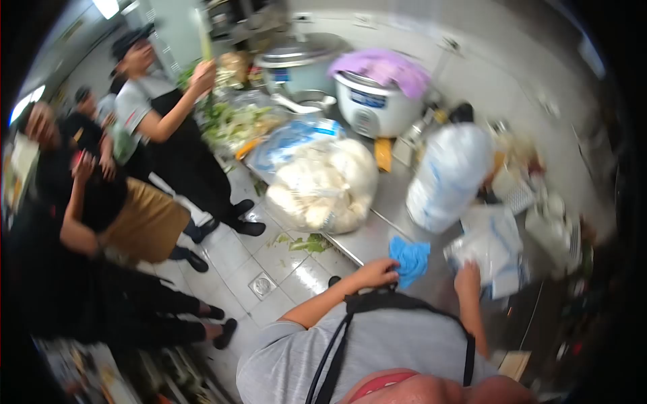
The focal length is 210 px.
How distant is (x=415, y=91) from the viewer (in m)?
0.53

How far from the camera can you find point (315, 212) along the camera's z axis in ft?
1.65

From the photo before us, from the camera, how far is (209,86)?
57.9 centimetres

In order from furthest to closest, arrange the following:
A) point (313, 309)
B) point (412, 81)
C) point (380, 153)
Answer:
point (380, 153)
point (412, 81)
point (313, 309)

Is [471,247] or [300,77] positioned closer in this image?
[471,247]

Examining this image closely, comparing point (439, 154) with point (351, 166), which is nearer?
point (439, 154)

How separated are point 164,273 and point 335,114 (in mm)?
1672

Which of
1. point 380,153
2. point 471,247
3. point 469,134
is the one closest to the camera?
point 469,134

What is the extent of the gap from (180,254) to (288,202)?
1.31 meters

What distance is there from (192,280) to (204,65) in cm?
142.7

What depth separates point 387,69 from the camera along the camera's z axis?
516 millimetres

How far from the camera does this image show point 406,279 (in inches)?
18.16

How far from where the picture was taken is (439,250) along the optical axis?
18.96 inches

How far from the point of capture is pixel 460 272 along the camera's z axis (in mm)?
397

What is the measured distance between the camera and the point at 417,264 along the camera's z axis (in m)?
0.47

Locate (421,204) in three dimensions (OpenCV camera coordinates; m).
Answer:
(0.261, 0.012, 0.468)

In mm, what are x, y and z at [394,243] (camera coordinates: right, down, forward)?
(207, 116, 516)

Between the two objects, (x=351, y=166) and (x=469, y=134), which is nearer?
(x=469, y=134)

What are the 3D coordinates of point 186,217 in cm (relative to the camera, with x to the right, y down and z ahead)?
(-79.9, 10.9, 108.4)

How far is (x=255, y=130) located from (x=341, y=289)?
0.67 meters

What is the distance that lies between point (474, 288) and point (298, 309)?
16.16 inches

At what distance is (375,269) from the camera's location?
437 mm

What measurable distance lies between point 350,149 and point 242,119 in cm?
52.7
